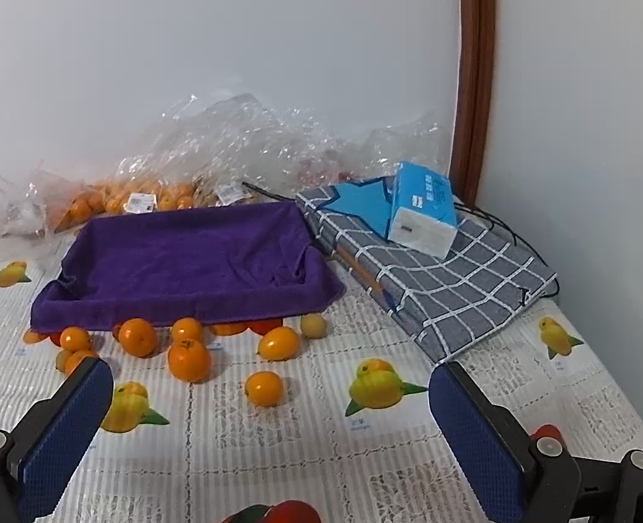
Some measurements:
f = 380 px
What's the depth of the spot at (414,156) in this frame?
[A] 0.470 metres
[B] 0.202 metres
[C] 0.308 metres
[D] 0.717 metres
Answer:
[D]
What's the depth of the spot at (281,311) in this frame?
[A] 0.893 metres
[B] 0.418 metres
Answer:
[B]
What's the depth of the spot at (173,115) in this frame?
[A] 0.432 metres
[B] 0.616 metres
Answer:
[B]
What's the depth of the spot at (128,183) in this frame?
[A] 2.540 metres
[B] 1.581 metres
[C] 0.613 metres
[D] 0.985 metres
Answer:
[C]
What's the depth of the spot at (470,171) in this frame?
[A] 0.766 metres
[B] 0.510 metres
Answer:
[A]
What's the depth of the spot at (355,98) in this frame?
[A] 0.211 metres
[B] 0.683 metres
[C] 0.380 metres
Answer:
[B]
